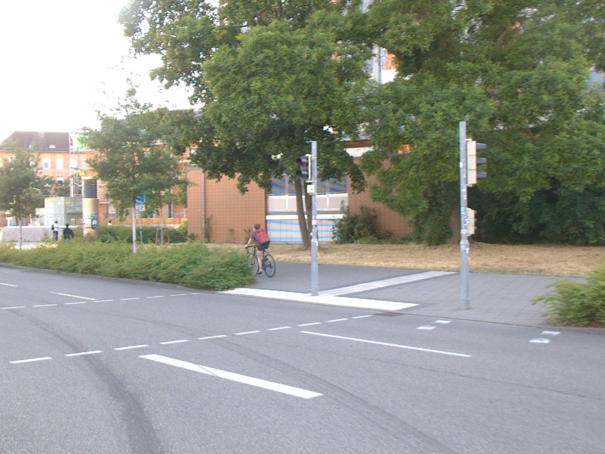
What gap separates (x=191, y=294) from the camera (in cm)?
1674

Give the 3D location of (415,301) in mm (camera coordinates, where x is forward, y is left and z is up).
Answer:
(14326, -2388, -1505)

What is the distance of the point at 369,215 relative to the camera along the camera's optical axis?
127ft

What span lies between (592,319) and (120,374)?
744 cm

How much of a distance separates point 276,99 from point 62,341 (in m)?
12.9

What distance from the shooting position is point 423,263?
21299 mm

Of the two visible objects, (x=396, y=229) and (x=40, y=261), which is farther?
(x=396, y=229)

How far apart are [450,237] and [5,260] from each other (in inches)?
810

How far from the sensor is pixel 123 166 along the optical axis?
70.3 feet

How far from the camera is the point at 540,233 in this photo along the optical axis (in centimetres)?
3202

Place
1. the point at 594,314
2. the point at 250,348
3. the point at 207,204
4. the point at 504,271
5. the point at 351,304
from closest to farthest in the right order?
the point at 250,348 < the point at 594,314 < the point at 351,304 < the point at 504,271 < the point at 207,204

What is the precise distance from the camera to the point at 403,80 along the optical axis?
22.0 metres

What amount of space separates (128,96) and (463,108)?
10.6 meters

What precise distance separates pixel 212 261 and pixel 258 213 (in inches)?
978

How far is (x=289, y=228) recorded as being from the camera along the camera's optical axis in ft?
137

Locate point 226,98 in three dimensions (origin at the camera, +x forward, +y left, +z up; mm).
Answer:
(21876, 2479, 3979)

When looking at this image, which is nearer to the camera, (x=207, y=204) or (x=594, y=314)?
(x=594, y=314)

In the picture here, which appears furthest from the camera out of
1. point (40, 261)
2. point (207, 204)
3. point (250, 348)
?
point (207, 204)

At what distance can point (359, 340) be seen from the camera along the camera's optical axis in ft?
32.1

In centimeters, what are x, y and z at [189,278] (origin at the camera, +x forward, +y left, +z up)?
(1833, 308, -133)

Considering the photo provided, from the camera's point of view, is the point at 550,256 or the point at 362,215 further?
the point at 362,215

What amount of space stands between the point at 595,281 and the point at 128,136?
15299 mm

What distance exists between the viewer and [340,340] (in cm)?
973
